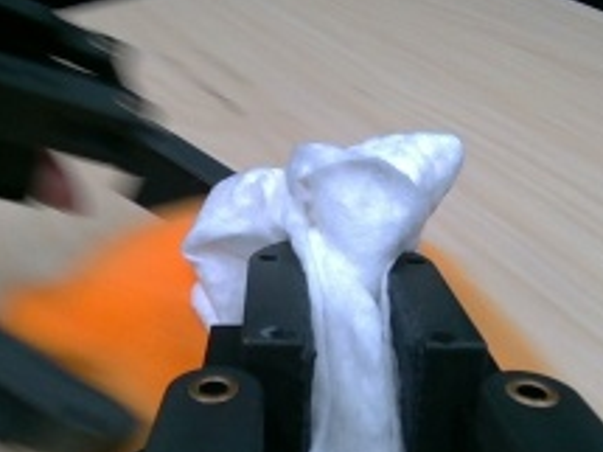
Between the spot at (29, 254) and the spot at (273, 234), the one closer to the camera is the spot at (273, 234).
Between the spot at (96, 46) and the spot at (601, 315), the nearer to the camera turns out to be the spot at (96, 46).
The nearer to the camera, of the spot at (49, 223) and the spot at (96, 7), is the spot at (49, 223).
